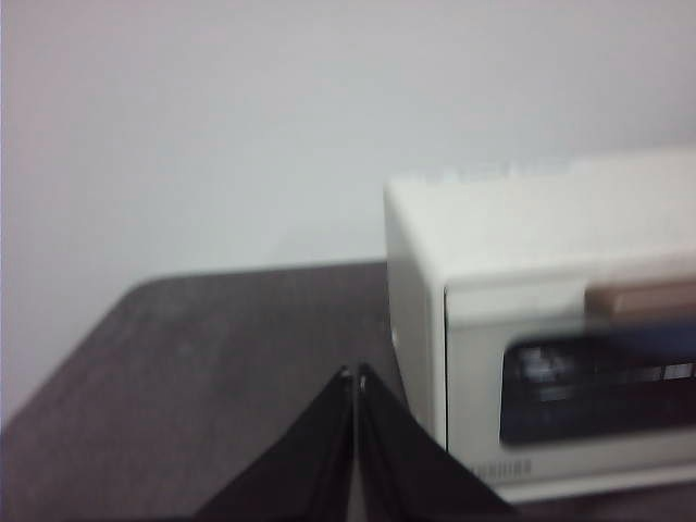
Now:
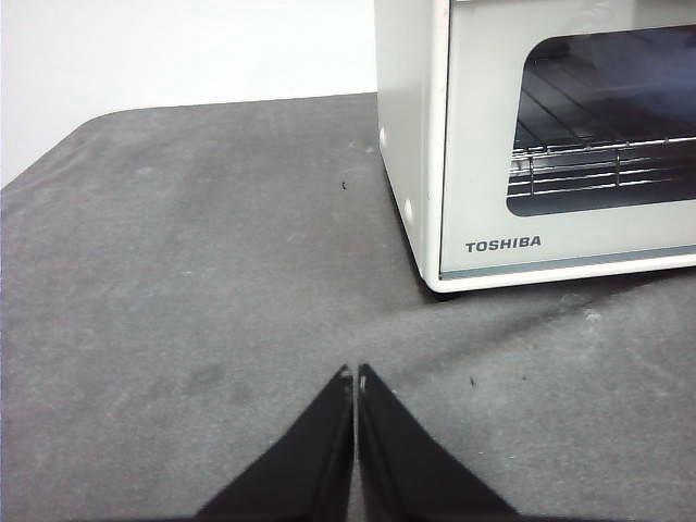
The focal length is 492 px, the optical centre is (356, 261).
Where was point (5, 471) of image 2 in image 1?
out of view
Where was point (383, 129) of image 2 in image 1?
[395, 330]
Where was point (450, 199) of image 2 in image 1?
[454, 436]
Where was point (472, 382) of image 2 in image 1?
out of view
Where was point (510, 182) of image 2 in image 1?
[501, 420]
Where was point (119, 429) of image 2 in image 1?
out of view
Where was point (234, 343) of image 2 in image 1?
out of view
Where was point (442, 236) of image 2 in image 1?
hidden
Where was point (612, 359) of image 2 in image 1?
out of view
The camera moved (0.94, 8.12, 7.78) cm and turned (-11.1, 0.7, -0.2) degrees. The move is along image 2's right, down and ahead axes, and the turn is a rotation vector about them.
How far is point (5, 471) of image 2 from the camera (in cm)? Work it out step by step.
In image 1: out of view, so can't triangulate
Depth by eye: about 23.2 cm
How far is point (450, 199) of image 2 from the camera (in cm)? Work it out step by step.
In image 1: (454, 436)
Lens distortion: small
Corrected for the turn = (454, 436) rotated by (11.1, -0.7, 0.2) degrees = (443, 334)
Parallax in y = 334 - 199 = 135 px
Pixels from centre = 334 - 261 = 73 px
Depth = (focal length * move down - pixels from centre * move ahead) / parallax = (492 * 8.12 - 73 * 7.78) / 135 = (3995.04 - 567.94) / 135 = 3427.1 / 135 = 25.4 cm
